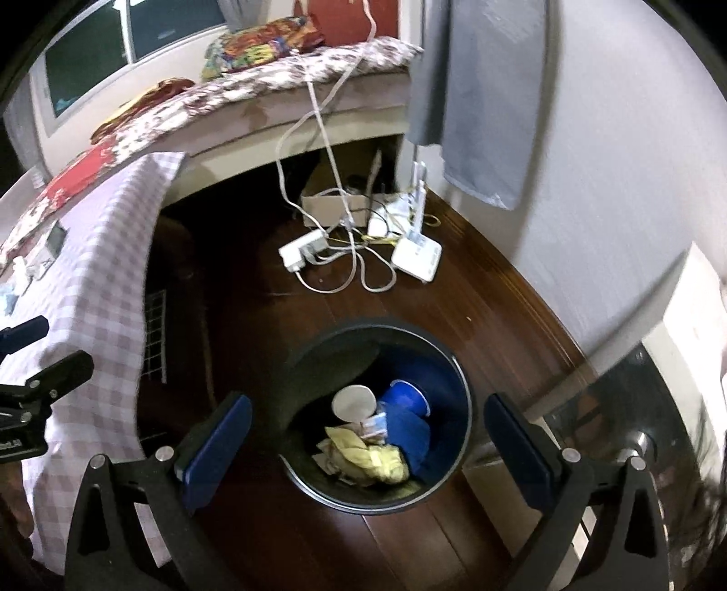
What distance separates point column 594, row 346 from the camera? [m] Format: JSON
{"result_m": 0.457}
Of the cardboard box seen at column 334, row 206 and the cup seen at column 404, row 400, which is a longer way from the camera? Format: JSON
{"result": "cardboard box"}
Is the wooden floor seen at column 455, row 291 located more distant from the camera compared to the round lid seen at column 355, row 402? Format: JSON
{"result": true}
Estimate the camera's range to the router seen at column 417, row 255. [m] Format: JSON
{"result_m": 0.714}
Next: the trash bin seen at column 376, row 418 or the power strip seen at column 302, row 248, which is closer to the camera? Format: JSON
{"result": "trash bin"}
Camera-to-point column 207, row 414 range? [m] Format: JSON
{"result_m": 0.433}
